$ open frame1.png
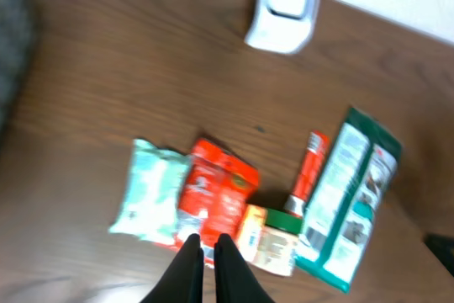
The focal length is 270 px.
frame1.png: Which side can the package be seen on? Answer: right
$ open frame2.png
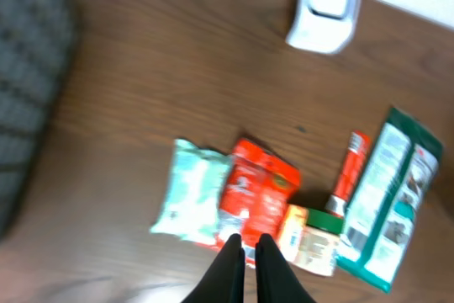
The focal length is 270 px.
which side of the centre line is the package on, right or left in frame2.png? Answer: right
